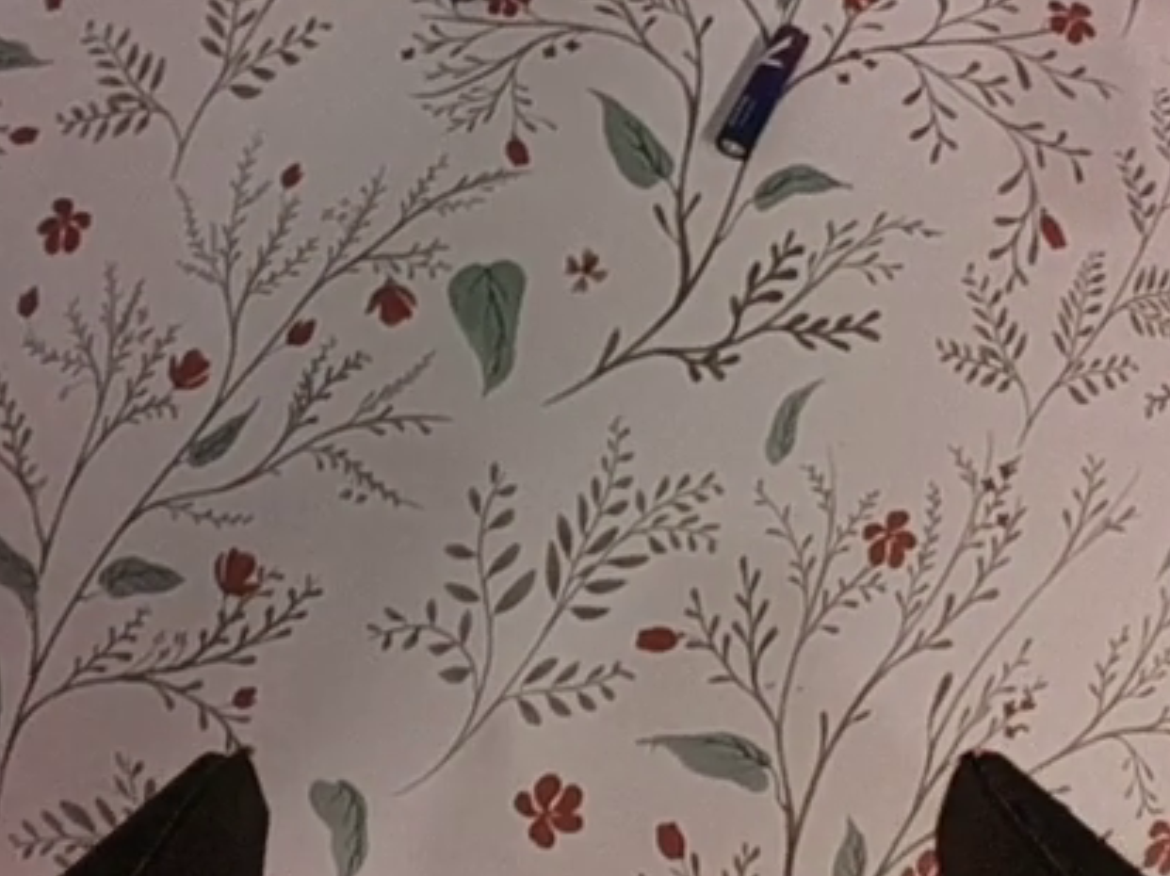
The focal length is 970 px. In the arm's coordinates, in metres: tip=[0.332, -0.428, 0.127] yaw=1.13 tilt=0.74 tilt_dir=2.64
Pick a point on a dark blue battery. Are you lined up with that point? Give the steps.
Dark blue battery: at (767, 83)
Where the gripper would land if lowered straight down: (573, 712)
Gap right in the picture ≈ 0.050 m
Gap up in the picture ≈ 0.161 m
Picture right, in the arm's axes = (cos(yaw), sin(yaw)) = (cos(1.13), sin(1.13)) = (0.427, 0.904)
Picture up, in the arm's axes = (-sin(yaw), cos(yaw)) = (-0.904, 0.427)
Move = gap right × picture right + gap up × picture up = 0.050 × (0.427, 0.904) + 0.161 × (-0.904, 0.427) = (-0.124, 0.114) m
Goal = tip + move = (0.332, -0.428) + (-0.124, 0.114) = (0.208, -0.314) m
Distance to move = √((-0.124)² + 0.114²) = 0.168 m
Lined up (within 0.02 m)? 0.168 ≥ 0.02, so no
